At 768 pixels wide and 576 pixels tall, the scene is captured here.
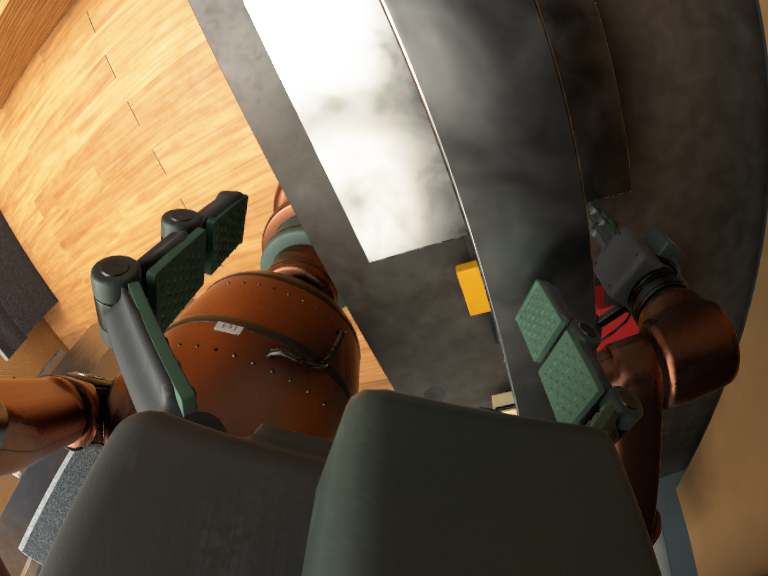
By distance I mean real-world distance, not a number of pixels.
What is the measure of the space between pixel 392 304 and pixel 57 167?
2220 millimetres

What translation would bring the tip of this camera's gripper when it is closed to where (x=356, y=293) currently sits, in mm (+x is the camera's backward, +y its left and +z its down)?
(-498, 52, 23)

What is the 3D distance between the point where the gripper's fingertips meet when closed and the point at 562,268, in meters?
0.088

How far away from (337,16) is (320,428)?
21.19 inches

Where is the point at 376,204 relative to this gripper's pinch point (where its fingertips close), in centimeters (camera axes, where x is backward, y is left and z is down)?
(-33.1, 1.4, -9.9)

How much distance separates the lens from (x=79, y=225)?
1.772 m

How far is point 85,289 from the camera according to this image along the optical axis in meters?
2.082

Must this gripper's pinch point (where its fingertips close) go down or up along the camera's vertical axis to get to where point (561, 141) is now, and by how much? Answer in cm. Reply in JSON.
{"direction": "up", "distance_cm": 5.0}

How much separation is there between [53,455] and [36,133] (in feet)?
5.804

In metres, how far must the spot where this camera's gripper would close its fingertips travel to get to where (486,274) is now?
0.051

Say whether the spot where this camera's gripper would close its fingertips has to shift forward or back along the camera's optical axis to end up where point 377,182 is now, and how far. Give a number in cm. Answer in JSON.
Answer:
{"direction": "forward", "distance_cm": 31.3}

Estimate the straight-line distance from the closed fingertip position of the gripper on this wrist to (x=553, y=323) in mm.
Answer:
77

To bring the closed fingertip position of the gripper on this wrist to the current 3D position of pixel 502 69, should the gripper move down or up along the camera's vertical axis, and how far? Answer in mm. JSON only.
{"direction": "up", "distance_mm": 74}

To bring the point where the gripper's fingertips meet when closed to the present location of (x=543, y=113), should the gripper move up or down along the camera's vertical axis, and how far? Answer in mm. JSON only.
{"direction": "up", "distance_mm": 60}

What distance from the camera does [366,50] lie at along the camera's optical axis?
0.386m

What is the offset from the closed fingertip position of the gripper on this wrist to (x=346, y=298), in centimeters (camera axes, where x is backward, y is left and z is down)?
(-50.7, 7.1, 3.2)

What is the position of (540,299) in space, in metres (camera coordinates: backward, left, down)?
(-0.164, -0.072, 0.005)

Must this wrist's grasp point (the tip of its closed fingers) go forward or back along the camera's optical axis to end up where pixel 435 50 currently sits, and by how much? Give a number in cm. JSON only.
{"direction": "back", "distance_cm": 4.3}

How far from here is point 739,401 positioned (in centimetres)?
54.5

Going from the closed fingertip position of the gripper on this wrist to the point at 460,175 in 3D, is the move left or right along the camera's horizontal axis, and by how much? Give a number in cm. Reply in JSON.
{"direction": "right", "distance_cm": 3.0}
